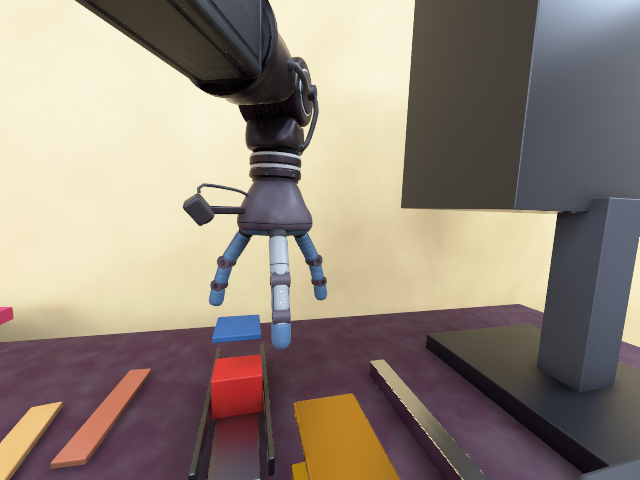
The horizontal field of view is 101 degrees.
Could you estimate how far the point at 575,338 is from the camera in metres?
0.38

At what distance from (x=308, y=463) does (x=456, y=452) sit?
24.2cm

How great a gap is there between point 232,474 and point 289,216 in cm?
25.7

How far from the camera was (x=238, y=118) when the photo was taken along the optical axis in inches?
30.27

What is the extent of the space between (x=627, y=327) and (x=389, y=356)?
1.65 metres

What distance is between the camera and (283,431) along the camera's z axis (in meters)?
0.33

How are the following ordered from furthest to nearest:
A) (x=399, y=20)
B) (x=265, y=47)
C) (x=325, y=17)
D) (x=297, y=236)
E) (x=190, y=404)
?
(x=399, y=20) > (x=325, y=17) > (x=190, y=404) > (x=297, y=236) > (x=265, y=47)

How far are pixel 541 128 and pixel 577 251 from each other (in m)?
0.18

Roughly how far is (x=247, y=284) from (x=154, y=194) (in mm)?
365

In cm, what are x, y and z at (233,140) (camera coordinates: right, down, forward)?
(-25.1, -28.9, 77.2)

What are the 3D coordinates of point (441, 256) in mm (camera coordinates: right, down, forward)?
(457, 62, 1002)

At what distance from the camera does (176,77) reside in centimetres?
71.8

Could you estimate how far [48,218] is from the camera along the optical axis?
684mm

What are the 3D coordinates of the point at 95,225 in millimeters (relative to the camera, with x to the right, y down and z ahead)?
(-600, -39, 712)

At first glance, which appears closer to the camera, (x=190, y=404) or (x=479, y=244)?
(x=190, y=404)

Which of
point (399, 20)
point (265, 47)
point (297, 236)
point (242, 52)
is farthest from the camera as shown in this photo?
point (399, 20)

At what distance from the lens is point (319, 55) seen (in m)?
0.81

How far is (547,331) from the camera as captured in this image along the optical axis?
1.352ft

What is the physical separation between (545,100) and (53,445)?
69.5cm

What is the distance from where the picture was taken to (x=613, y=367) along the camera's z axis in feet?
1.26

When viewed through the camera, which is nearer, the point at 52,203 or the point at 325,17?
the point at 52,203

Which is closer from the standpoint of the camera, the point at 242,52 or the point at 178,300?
the point at 242,52

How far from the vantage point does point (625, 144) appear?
364 millimetres
